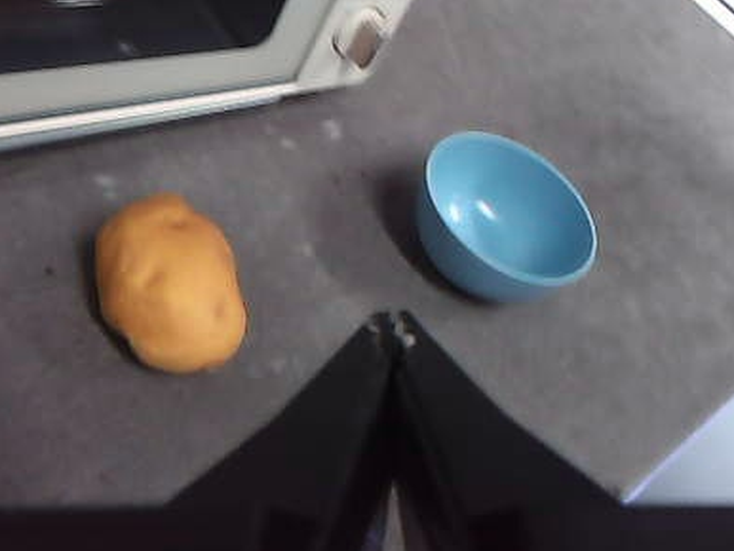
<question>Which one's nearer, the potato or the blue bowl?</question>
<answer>The potato</answer>
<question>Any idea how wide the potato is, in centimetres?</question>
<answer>About 6.4 cm</answer>
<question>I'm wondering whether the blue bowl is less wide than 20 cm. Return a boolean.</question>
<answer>True</answer>
